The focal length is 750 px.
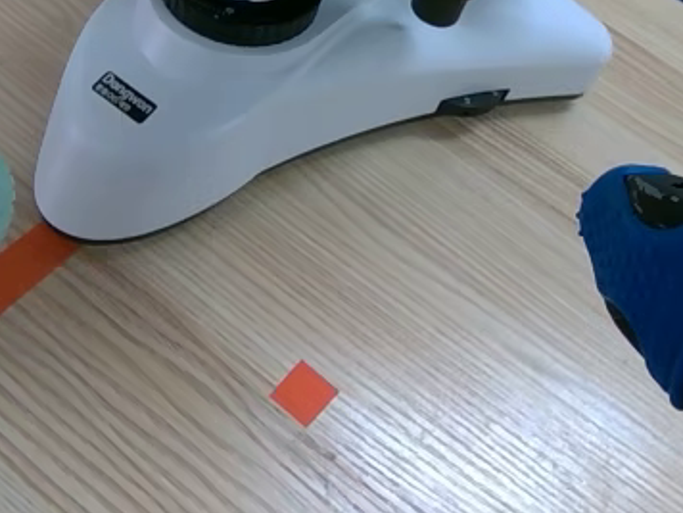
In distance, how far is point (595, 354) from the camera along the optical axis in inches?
13.11

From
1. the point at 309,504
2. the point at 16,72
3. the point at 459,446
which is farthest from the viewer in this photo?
the point at 16,72

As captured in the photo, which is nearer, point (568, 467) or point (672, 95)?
point (568, 467)

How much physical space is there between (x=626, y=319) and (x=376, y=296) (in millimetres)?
215

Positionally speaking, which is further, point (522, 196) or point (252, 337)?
point (522, 196)

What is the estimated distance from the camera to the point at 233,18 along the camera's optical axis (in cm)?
26.7

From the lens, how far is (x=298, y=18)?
27.8cm

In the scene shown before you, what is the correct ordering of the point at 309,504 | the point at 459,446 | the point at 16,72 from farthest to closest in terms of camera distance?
the point at 16,72 → the point at 459,446 → the point at 309,504

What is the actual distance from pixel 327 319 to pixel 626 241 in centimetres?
21.1

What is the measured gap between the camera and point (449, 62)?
33.8cm

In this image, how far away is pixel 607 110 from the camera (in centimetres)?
42.0

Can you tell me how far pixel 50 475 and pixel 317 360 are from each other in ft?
0.334

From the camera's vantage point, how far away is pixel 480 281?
338 mm

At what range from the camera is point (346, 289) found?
0.319 metres

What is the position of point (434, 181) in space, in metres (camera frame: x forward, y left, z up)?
(0.361, -0.045, 0.036)

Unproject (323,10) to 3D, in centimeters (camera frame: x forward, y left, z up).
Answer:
(29.5, 0.7, 9.9)

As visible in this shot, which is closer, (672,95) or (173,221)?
(173,221)

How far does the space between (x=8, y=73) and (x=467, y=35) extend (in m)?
0.210

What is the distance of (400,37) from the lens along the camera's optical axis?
31.7cm

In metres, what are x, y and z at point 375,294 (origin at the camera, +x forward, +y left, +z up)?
(0.321, -0.014, -0.016)

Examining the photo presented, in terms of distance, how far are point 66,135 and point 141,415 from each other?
10.4 cm

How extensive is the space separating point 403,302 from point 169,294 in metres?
0.097

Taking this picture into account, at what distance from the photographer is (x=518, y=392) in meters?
0.315
